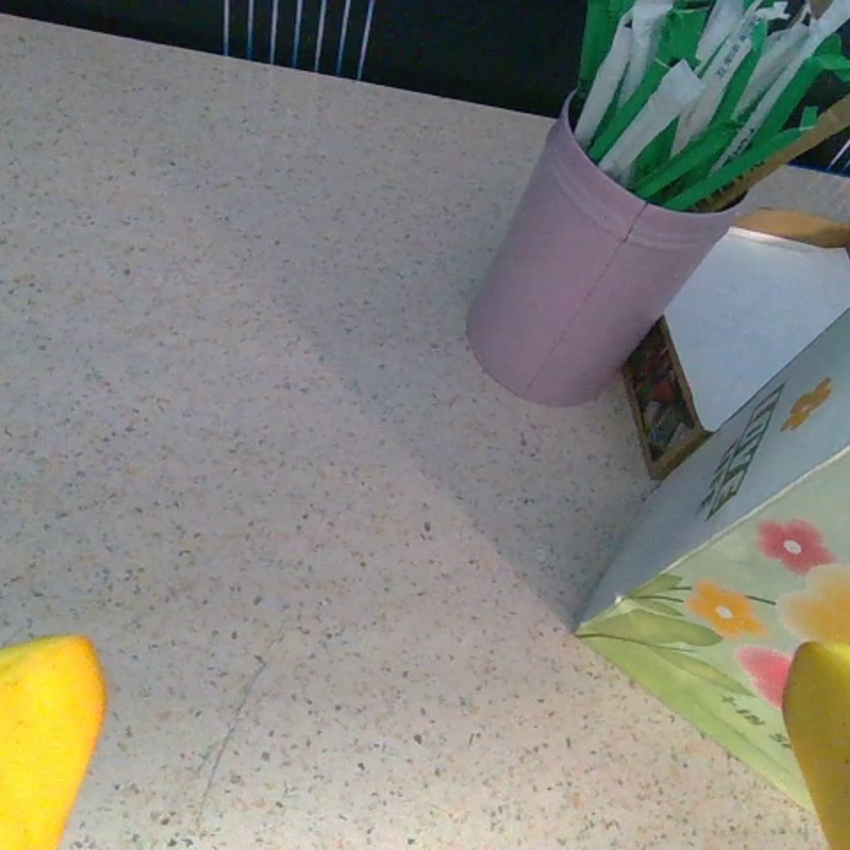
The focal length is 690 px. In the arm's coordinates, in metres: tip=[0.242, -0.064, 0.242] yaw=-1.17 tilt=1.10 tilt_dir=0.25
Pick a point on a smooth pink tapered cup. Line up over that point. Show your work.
Smooth pink tapered cup: at (592, 264)
Going straight down, the gripper lands at: (284, 824)
Gap right in the picture: about 0.109 m
Gap up in the picture: about 0.237 m
Picture right, in the arm's axes = (cos(yaw), sin(yaw)) = (cos(-1.17), sin(-1.17)) = (0.390, -0.921)
Picture up, in the arm's axes = (-sin(yaw), cos(yaw)) = (0.921, 0.390)
Move = gap right * picture right + gap up * picture up = 0.109 * (0.390, -0.921) + 0.237 * (0.921, 0.390) = (0.261, -0.008) m
Goal = tip + move = (0.242, -0.064) + (0.261, -0.008) = (0.503, -0.072) m
Distance to move = sqrt(0.261^2 + (-0.008)^2) = 0.261 m
Lined up already (within 0.02 m)? 0.261 >= 0.02, so no
